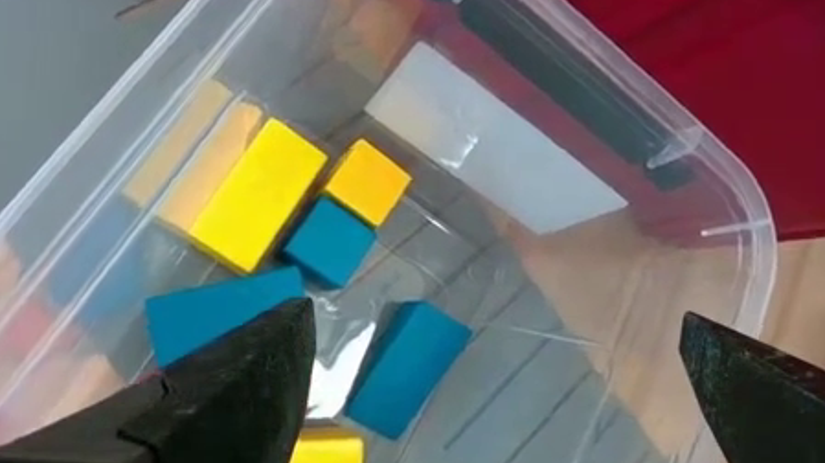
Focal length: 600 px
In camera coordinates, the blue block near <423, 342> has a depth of 11.7 in.
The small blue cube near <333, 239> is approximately 1.3 in in width.
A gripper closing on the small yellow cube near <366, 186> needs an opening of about 1.3 in.
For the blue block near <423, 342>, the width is 1.4 in.
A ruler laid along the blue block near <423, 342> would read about 2.6 in.
